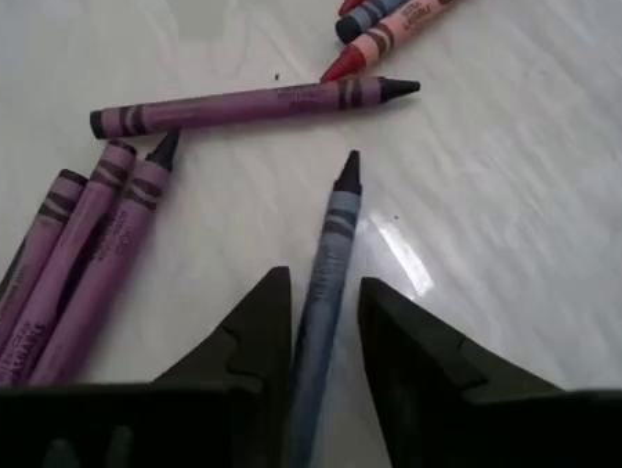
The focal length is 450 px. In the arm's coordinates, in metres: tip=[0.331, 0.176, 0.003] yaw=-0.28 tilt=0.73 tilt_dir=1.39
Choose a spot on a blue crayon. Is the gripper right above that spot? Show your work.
Blue crayon: at (397, 0)
Spot straight below the gripper: (336, 296)
Gap right in the image ≈ 0.018 m
Gap up in the image ≈ 0.078 m
Image right, in the arm's axes = (cos(yaw), sin(yaw)) = (cos(-0.28), sin(-0.28)) = (0.961, -0.276)
Image up, in the arm's axes = (-sin(yaw), cos(yaw)) = (0.276, 0.961)
Move = gap right * image right + gap up * image up = 0.018 * (0.961, -0.276) + 0.078 * (0.276, 0.961) = (0.039, 0.070) m
New position = tip + move = (0.331, 0.176) + (0.039, 0.070) = (0.370, 0.246) m
Length of the move = sqrt(0.039^2 + 0.070^2) = 0.080 m
Lined up (within 0.02 m)? 0.080 >= 0.02, so no
